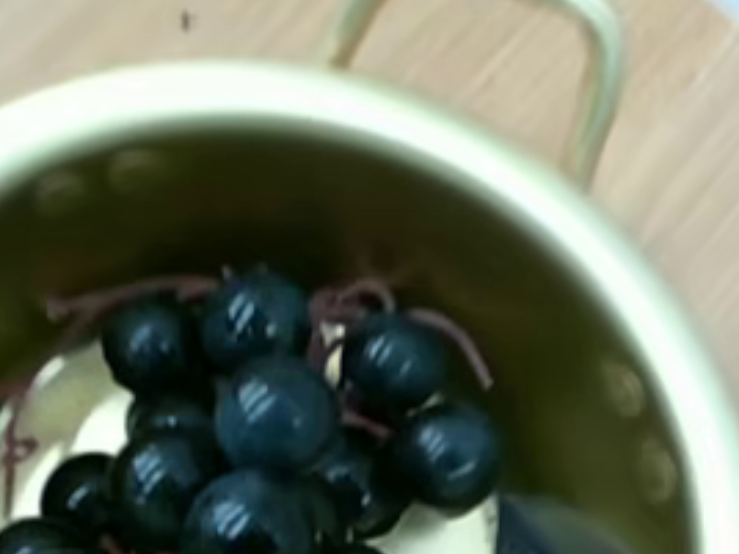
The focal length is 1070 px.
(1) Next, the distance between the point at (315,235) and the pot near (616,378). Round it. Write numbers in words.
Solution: Seven centimetres
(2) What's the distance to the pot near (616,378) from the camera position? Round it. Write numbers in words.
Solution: Nineteen centimetres
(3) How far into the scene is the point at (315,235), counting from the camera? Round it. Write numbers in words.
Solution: Twenty-two centimetres
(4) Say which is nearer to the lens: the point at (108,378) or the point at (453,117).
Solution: The point at (453,117)
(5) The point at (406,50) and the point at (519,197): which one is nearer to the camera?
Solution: The point at (519,197)
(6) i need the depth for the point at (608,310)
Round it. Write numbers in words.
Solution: Eighteen centimetres
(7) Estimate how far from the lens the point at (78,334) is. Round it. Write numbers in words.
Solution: Twenty-three centimetres
